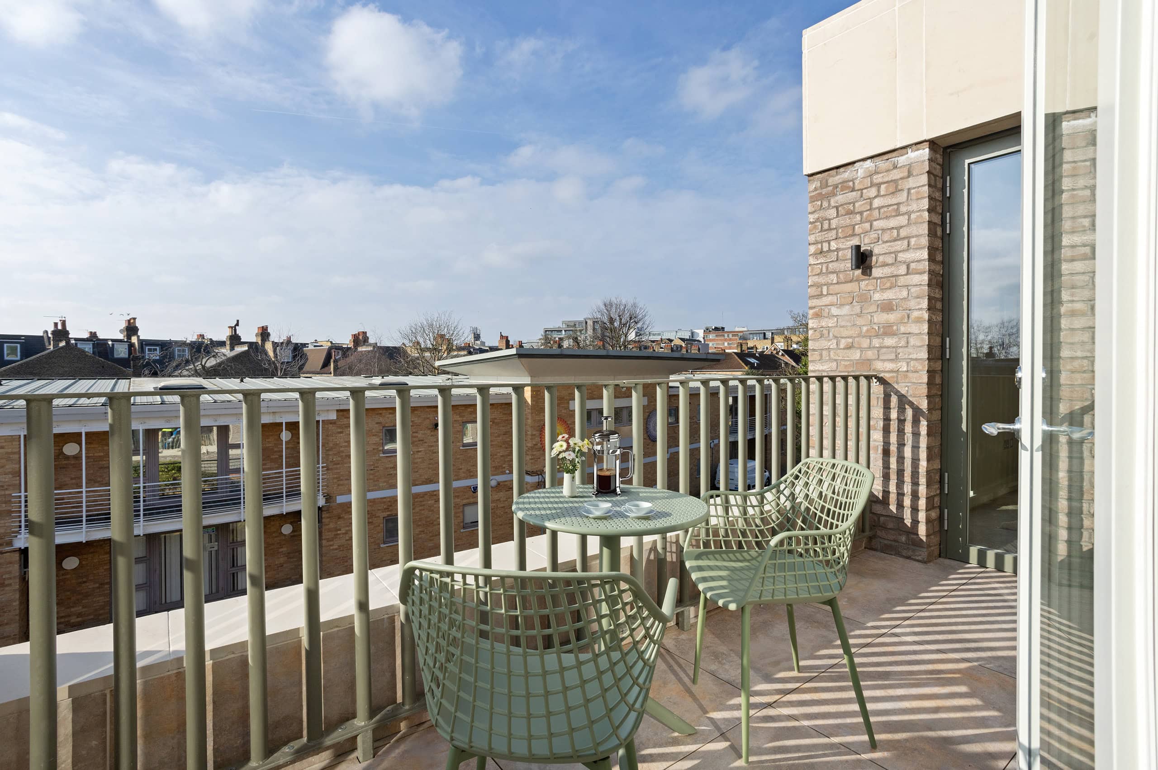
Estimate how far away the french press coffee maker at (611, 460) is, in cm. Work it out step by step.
Edges: (610, 415), (614, 494)
Real span ≈ 31.2 cm
Span in pixels = sqrt((614 - 610)^2 + (494 - 415)^2) = 79 px
Focal length ≈ 550 px
Depth = focal length * real span / span in pixels = 550 * 31.2 / 79 = 217.2 cm
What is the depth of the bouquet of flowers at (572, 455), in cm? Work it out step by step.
Edges: (587, 438), (564, 472)
Real span ≈ 15.9 cm
Span in pixels = sqrt((587 - 564)^2 + (472 - 438)^2) = 41 px
Depth = focal length * real span / span in pixels = 550 * 15.9 / 41 = 213.3 cm
